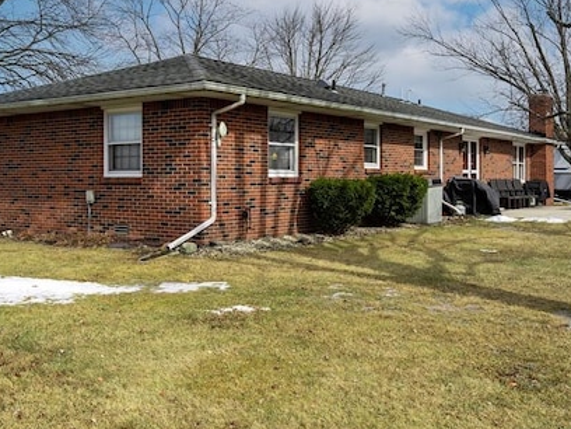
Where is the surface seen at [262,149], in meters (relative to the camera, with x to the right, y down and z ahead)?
(-0.44, -1.23, 11.40)

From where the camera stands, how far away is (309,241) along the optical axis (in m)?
11.4

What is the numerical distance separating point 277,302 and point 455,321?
1764 mm

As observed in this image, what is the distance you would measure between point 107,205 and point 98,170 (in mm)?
697

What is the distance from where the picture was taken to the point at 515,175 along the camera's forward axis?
24.2m

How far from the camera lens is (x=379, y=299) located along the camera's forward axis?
6.44 metres

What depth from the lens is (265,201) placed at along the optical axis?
11545 mm

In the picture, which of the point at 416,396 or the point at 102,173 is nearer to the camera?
the point at 416,396

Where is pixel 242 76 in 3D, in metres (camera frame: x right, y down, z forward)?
(-0.84, -2.73, 11.86)

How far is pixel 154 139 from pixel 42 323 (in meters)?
5.64

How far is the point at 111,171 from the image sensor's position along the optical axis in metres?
11.3

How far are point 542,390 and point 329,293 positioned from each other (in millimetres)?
3126

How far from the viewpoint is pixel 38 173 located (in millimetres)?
12379

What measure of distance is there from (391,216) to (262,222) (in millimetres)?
3978

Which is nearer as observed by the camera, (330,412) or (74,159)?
(330,412)

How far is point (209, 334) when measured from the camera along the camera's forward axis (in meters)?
5.03

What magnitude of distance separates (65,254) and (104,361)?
232 inches

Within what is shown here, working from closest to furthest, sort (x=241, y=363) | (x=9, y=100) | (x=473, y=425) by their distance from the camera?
(x=473, y=425) < (x=241, y=363) < (x=9, y=100)

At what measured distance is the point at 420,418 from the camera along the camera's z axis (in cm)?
337

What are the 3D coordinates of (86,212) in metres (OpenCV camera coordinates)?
(-3.83, -0.05, 11.62)

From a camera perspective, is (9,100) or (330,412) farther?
(9,100)

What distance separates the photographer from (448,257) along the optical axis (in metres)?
9.72

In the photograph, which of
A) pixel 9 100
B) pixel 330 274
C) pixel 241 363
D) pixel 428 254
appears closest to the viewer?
pixel 241 363
